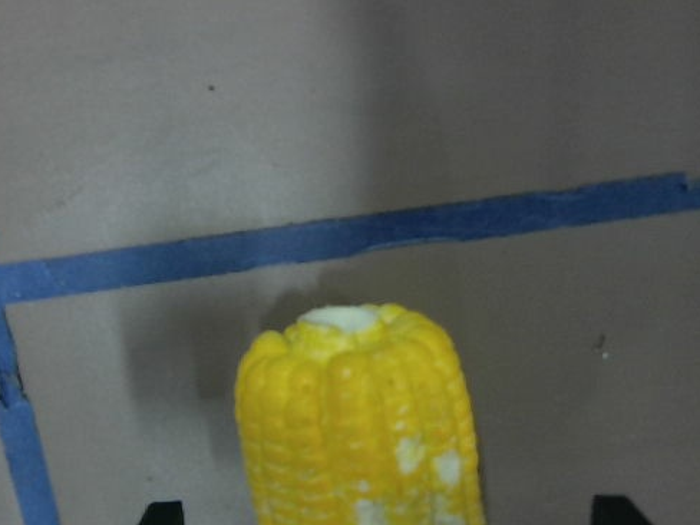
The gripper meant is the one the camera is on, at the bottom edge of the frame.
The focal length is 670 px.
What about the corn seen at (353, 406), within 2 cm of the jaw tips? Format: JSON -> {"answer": false}
